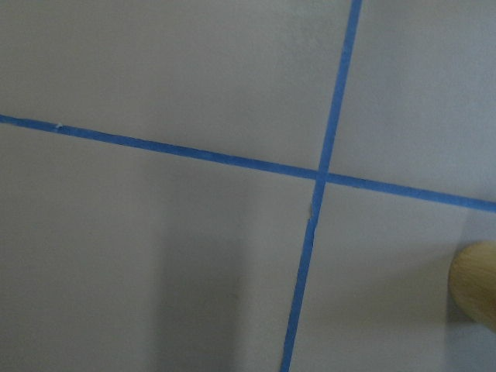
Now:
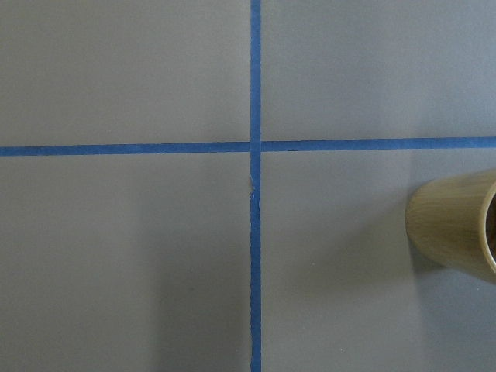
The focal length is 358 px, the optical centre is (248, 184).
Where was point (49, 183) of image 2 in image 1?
[118, 171]
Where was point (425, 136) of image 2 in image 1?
[485, 198]
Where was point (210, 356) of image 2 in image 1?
[241, 360]
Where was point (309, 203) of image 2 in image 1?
[362, 239]
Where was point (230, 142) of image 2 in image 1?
[298, 167]
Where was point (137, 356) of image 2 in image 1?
[173, 347]
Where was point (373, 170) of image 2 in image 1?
[429, 220]
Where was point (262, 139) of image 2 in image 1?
[329, 171]
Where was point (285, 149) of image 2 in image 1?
[349, 184]
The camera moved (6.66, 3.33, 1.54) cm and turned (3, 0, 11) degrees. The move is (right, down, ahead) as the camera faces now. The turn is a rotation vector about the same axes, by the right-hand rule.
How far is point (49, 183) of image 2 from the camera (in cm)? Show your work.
In image 1: (118, 171)
Lens distortion: small
Corrected for the turn = (118, 171) rotated by (-3, 0, -11) degrees = (120, 215)
Parallax in x = 120 − 49 = 71 px
Pixels from centre = 120 − 248 = -128 px
Depth = (focal length × move right − pixels from centre × move ahead) / parallax = (358 × 6.66 − (-128) × 1.54) / 71 = (2384.28 − (-197.12)) / 71 = 2581.4 / 71 = 36.4 cm
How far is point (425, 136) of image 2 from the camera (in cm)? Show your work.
In image 1: (485, 198)
Lens distortion: small
Corrected for the turn = (485, 198) rotated by (-3, 0, -11) degrees = (485, 171)
Parallax in x = 485 − 425 = 60 px
Pixels from centre = 485 − 248 = 237 px
Depth = (focal length × move right − pixels from centre × move ahead) / parallax = (358 × 6.66 − 237 × 1.54) / 60 = (2384.28 − 364.98) / 60 = 2019.3 / 60 = 33.7 cm
